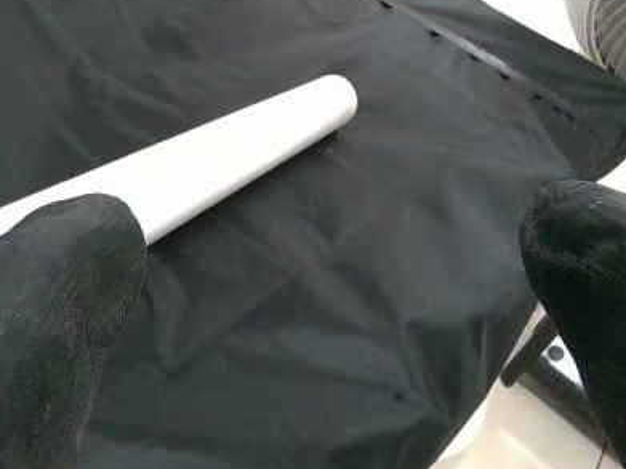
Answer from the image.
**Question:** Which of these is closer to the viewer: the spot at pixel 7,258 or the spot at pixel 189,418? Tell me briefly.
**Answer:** The spot at pixel 7,258, it seems.

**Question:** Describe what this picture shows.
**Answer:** A smooth white cylindrical object with a rounded end lies on a wrinkled black sheet, with two dark gripper fingers at the left and right edges.

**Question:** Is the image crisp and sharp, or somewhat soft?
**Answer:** The image is somewhat soft, with little fine detail.

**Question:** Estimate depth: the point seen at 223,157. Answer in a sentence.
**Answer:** Its depth is about 0.234 m.

